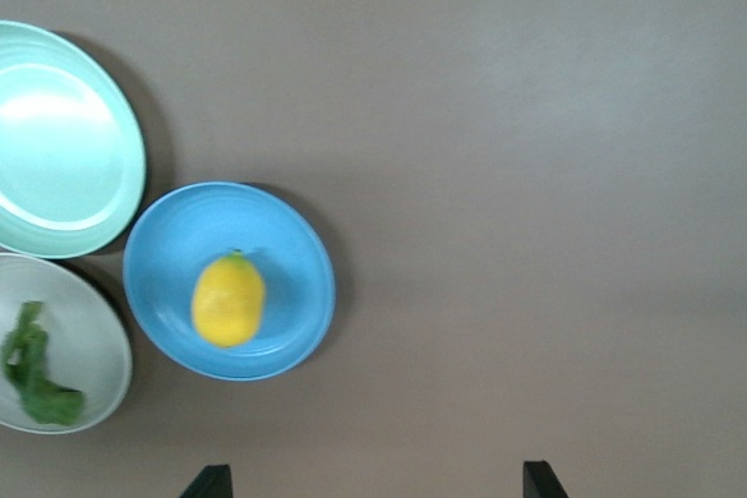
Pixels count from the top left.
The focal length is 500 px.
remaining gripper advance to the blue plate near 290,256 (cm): 32
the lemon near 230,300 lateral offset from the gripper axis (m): 0.15 to the left
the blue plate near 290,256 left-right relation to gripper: left
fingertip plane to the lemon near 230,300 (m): 0.27
